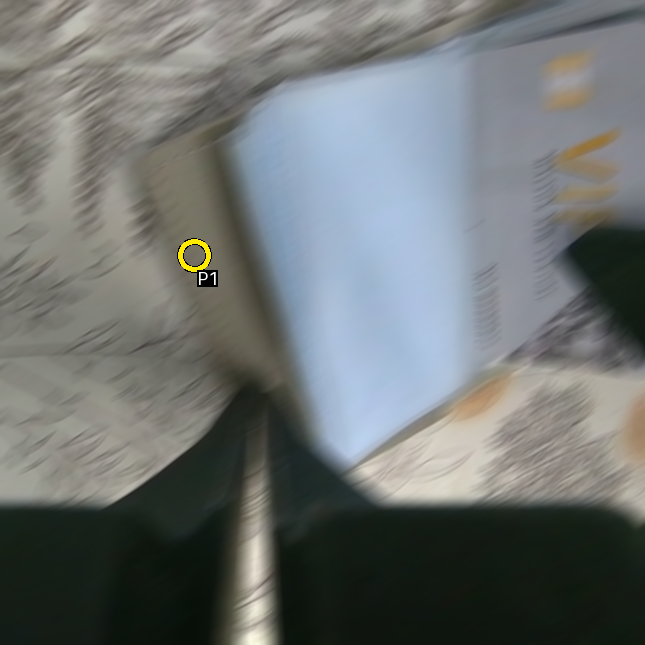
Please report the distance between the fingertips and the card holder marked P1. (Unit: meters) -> 0.041
